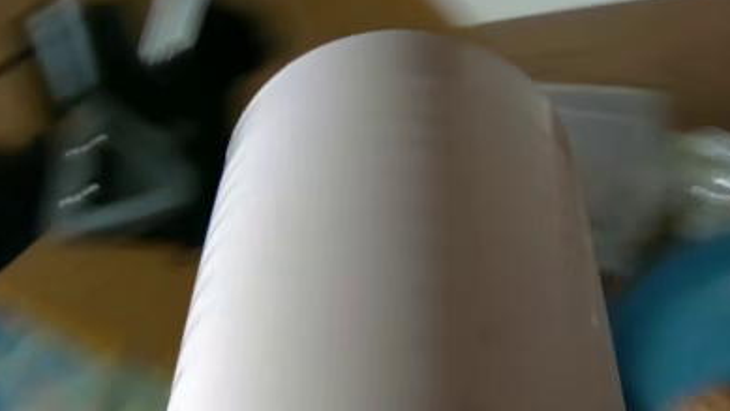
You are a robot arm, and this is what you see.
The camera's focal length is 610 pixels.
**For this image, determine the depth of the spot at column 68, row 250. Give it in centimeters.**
Approximately 93 cm.

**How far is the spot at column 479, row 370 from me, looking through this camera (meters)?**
It's roughly 0.07 m from the lens.

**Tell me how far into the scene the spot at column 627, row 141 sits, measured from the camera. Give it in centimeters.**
It's roughly 46 cm from the lens.

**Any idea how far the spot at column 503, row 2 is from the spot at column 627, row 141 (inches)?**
approx 22 in

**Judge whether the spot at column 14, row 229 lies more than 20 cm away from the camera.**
Yes.

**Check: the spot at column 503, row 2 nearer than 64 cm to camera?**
No.

